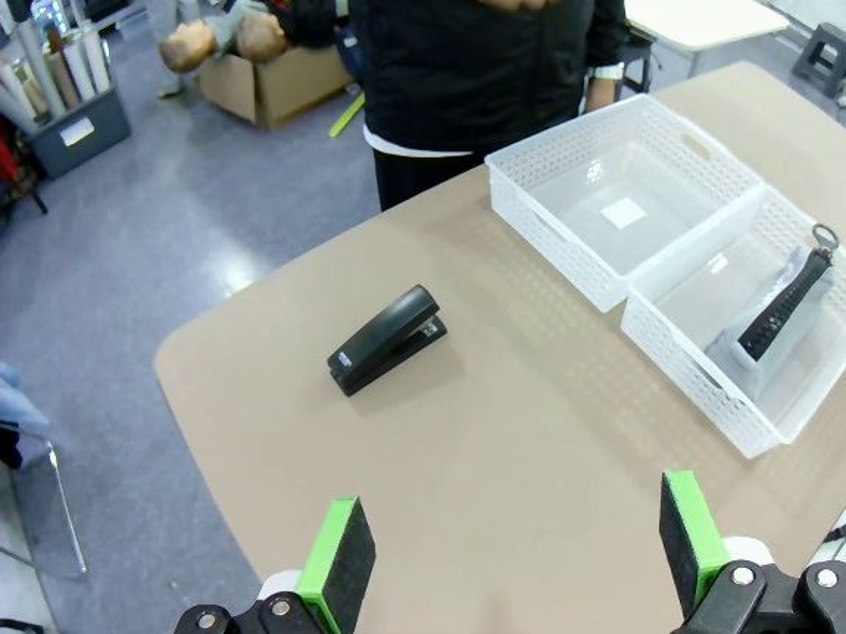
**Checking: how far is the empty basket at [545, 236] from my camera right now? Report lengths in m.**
0.557 m

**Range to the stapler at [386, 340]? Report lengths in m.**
0.474 m

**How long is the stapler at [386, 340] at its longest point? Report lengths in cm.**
11.6 cm

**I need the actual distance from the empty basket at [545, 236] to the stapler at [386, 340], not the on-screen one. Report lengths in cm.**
20.8 cm

